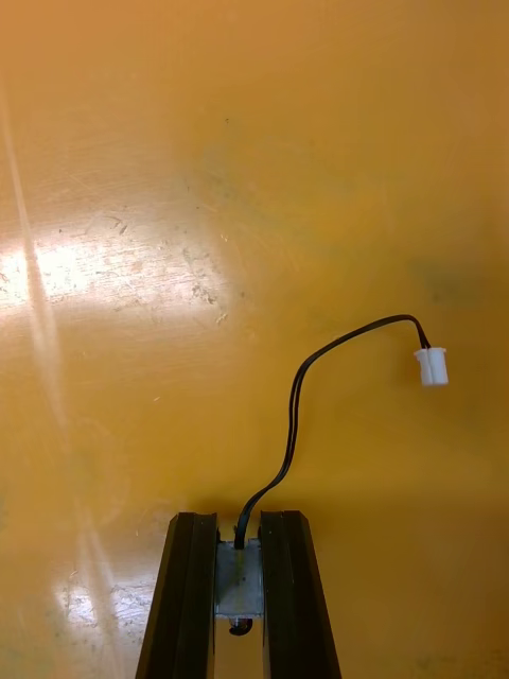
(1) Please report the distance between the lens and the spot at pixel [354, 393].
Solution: 0.102 meters
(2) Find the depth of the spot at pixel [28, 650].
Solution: 0.113 meters
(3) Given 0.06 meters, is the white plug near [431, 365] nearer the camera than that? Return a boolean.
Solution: false
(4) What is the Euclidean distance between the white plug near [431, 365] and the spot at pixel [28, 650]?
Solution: 0.131 meters
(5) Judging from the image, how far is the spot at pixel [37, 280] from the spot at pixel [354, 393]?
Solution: 0.082 meters
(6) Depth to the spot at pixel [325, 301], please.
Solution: 0.100 meters
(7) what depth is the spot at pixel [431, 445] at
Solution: 0.103 meters
